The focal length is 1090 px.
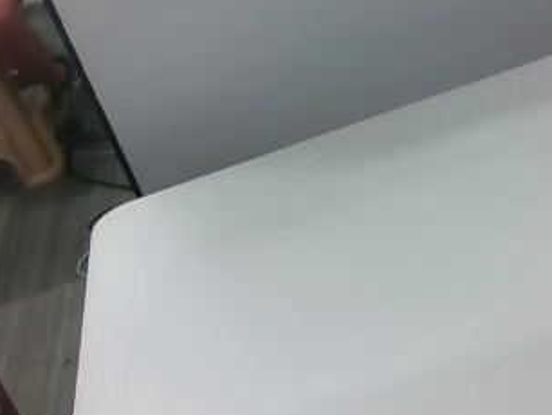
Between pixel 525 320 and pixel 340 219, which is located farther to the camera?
pixel 340 219

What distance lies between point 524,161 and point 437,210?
65 mm

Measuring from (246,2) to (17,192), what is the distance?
5.787 feet

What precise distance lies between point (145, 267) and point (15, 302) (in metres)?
1.453

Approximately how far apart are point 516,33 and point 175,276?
0.352m

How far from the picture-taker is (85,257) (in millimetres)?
2166

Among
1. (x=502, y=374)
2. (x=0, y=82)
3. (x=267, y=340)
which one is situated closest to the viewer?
(x=502, y=374)

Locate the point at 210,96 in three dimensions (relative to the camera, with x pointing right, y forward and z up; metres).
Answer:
(-0.053, 0.885, 0.090)

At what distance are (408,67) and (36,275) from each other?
56.54 inches

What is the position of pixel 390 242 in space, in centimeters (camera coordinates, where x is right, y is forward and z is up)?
(7.0, 66.2, -2.1)

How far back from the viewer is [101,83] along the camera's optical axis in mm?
876

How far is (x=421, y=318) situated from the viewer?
597 mm

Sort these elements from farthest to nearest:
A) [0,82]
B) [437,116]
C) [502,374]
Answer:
[0,82] → [437,116] → [502,374]

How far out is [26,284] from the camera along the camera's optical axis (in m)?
2.157

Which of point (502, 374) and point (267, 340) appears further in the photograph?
point (267, 340)

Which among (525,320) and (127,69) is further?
(127,69)

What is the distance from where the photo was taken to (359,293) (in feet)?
2.077

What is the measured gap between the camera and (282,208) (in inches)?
28.96

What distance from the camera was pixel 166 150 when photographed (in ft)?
2.983

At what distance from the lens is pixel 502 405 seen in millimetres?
524

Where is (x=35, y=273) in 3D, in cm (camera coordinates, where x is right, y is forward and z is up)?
(-47.7, 217.9, -13.0)

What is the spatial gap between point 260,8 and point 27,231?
1.586m

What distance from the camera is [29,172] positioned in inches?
97.57
